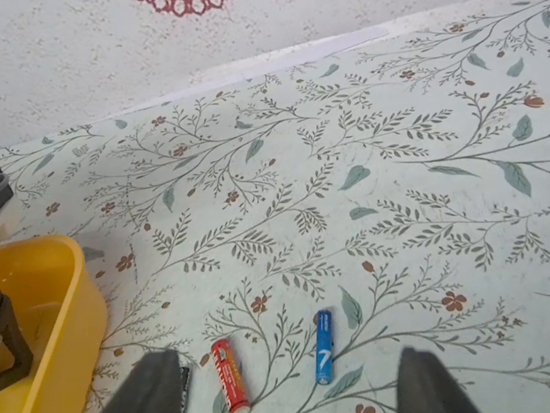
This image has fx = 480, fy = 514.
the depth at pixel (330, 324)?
34.3 centimetres.
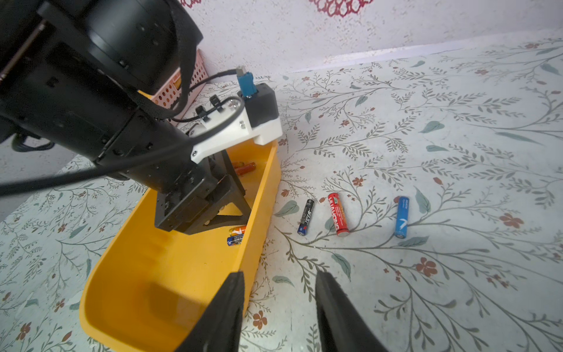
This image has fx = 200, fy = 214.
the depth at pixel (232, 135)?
18.7 centimetres.
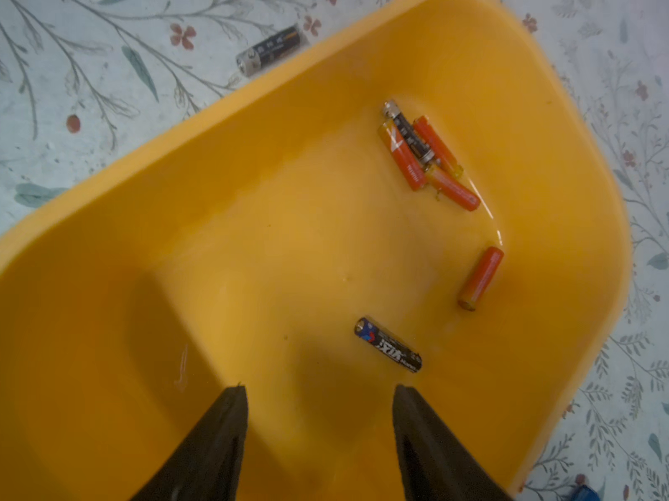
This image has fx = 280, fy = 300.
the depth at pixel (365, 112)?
17.2 centimetres.
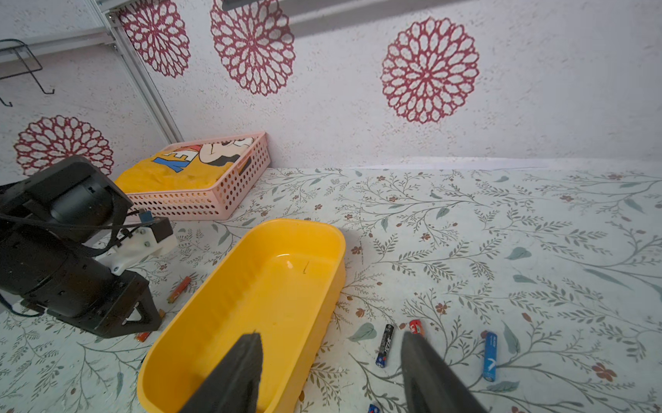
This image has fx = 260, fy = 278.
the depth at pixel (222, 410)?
6.3 centimetres.
